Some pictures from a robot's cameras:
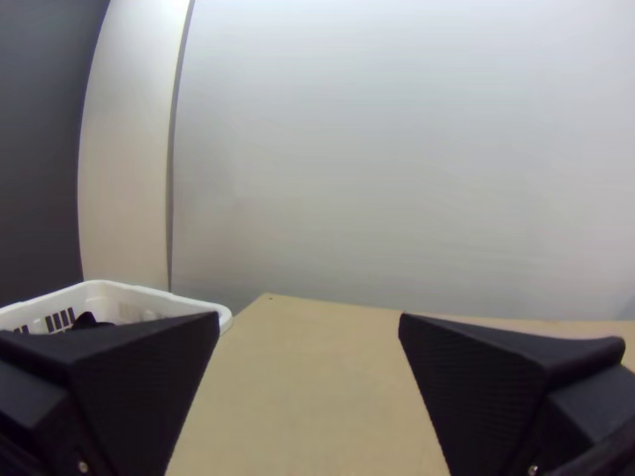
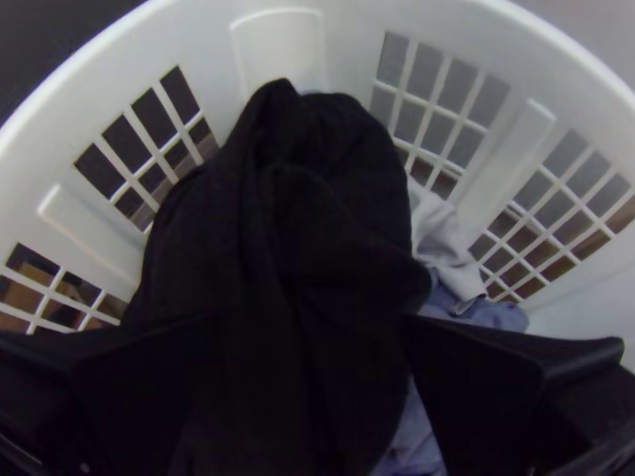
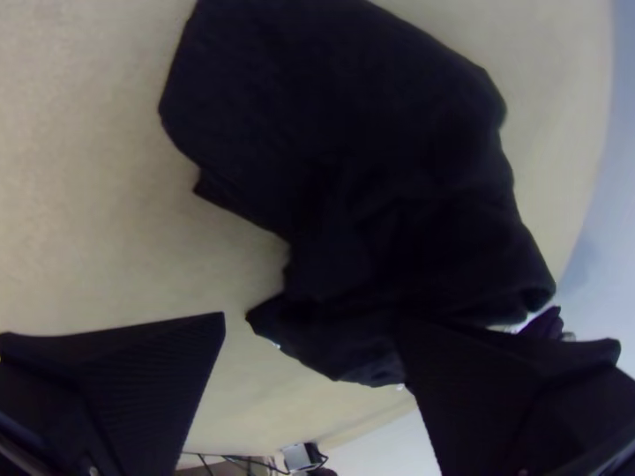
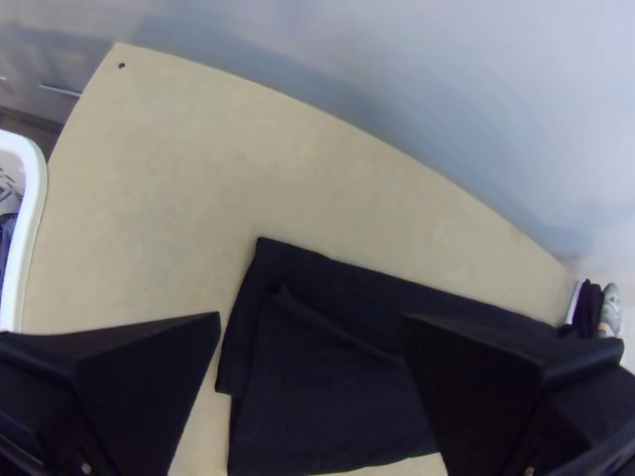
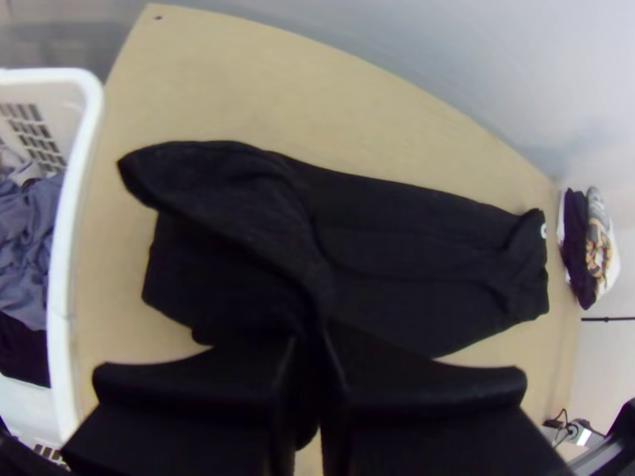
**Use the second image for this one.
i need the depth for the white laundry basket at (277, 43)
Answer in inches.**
6.7in

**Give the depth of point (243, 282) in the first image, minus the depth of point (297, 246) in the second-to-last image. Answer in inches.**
19.6in

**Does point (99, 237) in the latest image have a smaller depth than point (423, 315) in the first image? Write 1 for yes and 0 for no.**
1

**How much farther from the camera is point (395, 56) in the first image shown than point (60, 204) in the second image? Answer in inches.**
18.6in

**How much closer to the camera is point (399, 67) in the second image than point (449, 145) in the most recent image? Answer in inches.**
10.2in

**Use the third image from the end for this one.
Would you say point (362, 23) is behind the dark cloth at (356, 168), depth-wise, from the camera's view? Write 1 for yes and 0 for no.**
0

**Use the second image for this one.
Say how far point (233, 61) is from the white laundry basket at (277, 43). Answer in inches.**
1.2in

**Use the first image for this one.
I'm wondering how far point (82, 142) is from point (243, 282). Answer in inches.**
34.7in

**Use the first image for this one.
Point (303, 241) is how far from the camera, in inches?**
27.8in

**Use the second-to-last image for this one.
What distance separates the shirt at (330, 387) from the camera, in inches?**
10.4in

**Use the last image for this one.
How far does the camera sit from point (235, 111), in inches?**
10.8in

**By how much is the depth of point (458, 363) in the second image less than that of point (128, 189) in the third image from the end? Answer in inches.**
1.6in

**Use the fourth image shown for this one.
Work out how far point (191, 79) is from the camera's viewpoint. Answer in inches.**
9.4in

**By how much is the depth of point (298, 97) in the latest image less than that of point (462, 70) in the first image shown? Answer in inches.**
9.5in

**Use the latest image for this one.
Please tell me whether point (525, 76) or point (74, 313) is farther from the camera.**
point (525, 76)

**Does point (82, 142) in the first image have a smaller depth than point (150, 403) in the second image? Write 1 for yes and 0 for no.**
0

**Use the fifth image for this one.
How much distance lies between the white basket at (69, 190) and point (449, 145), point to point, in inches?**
18.7in

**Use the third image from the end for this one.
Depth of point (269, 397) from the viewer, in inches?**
12.1in

